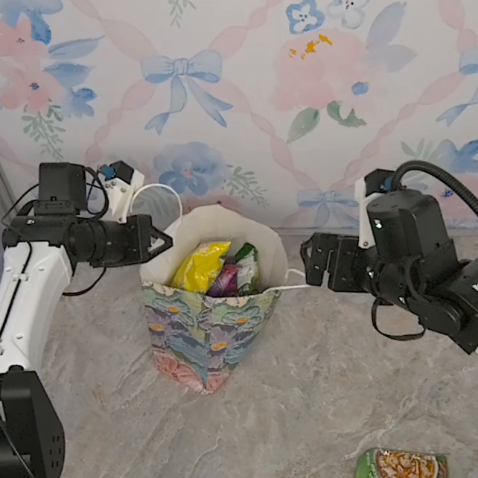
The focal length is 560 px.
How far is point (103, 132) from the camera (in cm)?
107.9
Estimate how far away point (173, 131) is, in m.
1.077
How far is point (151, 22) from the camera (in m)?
0.923
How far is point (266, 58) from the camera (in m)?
0.967
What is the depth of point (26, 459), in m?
0.502
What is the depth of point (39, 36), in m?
0.932
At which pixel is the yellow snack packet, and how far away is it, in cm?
(198, 272), 86.0 cm
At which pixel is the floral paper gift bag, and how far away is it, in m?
(199, 341), 0.874 m
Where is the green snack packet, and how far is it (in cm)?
(247, 260), 94.0 cm
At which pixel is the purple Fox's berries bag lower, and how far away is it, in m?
(225, 285), 0.893 m
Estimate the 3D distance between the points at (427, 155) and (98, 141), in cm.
65.9
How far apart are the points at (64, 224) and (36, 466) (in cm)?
27.3
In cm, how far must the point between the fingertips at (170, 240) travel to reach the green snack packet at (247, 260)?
14.1
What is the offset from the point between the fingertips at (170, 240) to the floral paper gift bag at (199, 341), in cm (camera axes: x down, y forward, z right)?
15.8, 0.1, 4.7
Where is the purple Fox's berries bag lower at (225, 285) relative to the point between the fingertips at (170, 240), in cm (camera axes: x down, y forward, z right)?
7.0, 2.0, 8.7
